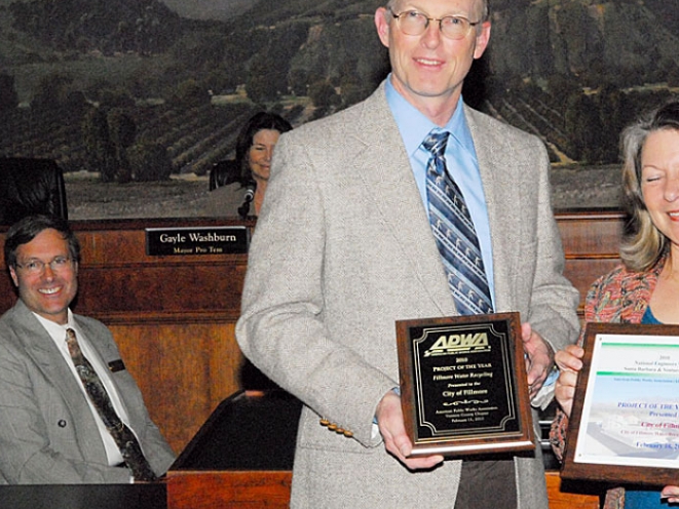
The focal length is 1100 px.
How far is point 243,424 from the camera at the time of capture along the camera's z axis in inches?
116

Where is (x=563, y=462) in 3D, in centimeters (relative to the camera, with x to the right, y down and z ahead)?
(39, 36, 190)

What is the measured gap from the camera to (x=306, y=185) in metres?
1.95

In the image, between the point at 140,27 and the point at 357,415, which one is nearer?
the point at 357,415

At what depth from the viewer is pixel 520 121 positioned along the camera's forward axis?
8151 millimetres

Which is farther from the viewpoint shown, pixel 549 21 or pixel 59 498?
pixel 549 21

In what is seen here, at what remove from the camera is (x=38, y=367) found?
12.1ft

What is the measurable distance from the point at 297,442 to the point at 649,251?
0.82m

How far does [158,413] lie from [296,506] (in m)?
2.58

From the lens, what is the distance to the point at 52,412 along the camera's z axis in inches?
143

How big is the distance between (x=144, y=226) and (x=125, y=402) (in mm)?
1002

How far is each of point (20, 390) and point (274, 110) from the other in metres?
5.12

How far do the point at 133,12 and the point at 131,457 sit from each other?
5706 mm

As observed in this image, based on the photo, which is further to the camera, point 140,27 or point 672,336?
point 140,27

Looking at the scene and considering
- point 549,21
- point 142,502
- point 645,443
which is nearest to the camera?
point 645,443

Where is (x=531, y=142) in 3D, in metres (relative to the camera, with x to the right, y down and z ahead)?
(0.38, -0.23, 2.18)

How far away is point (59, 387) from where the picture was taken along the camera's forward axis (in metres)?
3.67

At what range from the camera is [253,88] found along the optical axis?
27.9 feet

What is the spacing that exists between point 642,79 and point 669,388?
21.7 ft

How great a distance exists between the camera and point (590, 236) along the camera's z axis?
438 centimetres

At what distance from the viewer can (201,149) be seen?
8.51 meters

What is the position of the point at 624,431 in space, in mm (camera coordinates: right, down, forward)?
(495, 309, 1886)

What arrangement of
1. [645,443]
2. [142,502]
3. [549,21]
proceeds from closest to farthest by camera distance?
[645,443]
[142,502]
[549,21]
